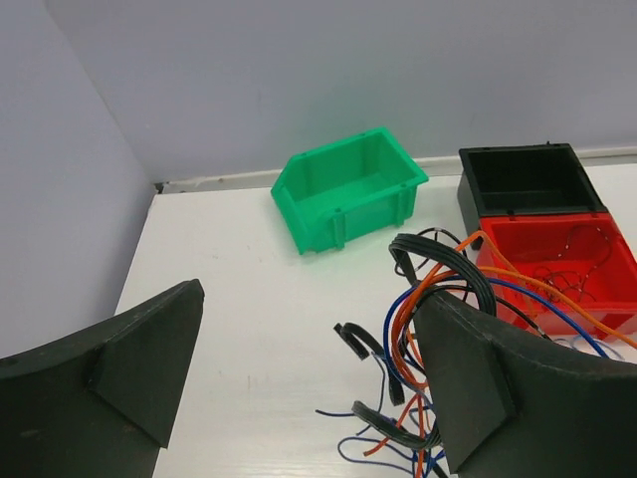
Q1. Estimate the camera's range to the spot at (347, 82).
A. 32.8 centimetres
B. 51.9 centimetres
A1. B

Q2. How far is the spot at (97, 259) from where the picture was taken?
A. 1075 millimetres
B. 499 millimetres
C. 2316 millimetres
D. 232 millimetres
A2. B

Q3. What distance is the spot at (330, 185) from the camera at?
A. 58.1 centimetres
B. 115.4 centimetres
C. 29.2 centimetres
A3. A

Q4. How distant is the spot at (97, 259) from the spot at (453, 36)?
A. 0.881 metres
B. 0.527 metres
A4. B

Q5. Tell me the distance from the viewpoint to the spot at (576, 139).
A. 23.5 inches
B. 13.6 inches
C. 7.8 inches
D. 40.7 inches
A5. A

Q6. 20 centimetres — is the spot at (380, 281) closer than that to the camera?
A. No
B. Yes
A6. A

